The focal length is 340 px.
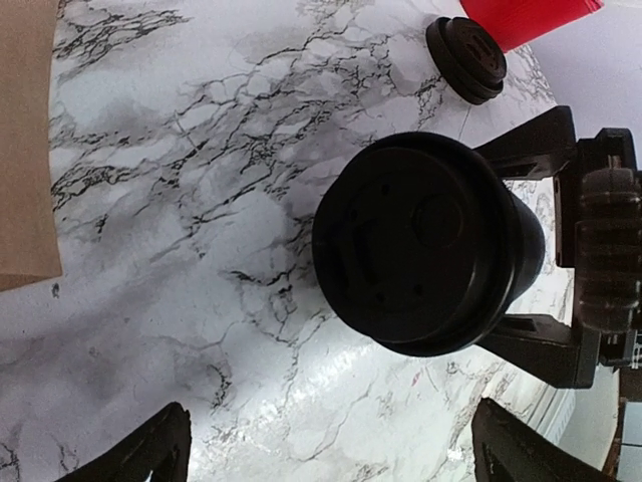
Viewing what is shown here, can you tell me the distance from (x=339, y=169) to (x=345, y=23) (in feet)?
0.375

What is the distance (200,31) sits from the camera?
5.61 inches

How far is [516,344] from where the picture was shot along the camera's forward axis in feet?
0.415

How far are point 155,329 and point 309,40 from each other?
6.99 inches

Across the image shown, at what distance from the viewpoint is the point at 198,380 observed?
12.6 cm

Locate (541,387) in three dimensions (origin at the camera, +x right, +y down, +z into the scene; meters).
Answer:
(0.224, 0.146, 0.285)

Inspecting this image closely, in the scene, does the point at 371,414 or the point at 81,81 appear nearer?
the point at 81,81

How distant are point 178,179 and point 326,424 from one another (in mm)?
134

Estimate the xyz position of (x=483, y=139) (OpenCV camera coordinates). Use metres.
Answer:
(0.138, -0.096, 0.268)

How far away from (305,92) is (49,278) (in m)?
0.153

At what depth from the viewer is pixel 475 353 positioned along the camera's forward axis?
223mm

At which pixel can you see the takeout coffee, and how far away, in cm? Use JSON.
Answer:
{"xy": [426, 256], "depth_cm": 10.8}

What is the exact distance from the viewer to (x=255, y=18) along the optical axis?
0.527 ft

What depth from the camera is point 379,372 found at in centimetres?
17.5

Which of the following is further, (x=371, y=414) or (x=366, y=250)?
(x=371, y=414)

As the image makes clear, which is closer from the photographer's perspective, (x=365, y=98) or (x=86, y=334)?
(x=86, y=334)

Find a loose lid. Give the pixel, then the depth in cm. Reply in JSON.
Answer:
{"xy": [467, 58], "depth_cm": 23.4}

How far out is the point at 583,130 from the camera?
18.64 inches

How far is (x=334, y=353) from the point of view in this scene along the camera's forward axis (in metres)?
0.161
